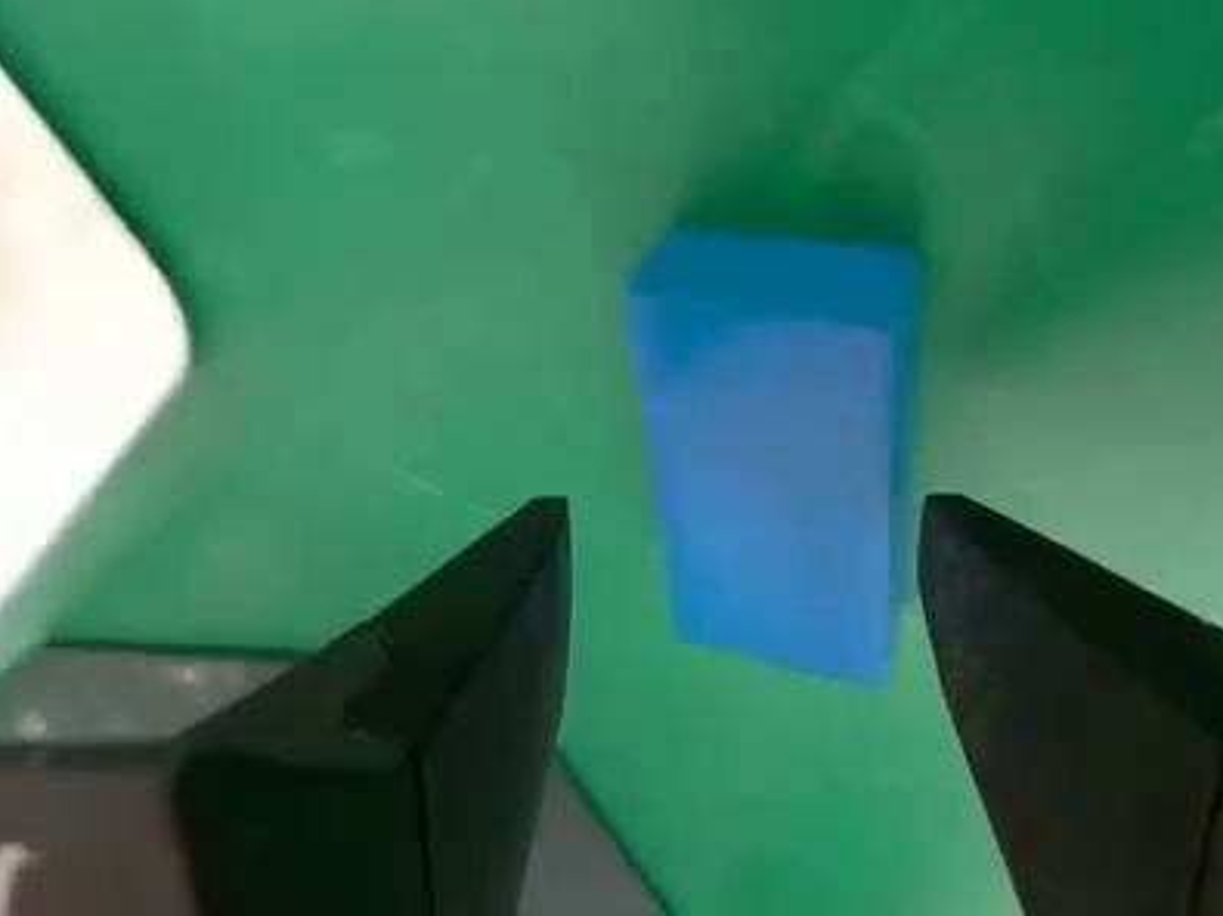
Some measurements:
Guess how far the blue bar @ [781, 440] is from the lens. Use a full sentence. From the lens, the blue bar @ [781, 440] is about 4.3 inches away.
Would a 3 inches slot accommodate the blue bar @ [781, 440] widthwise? yes
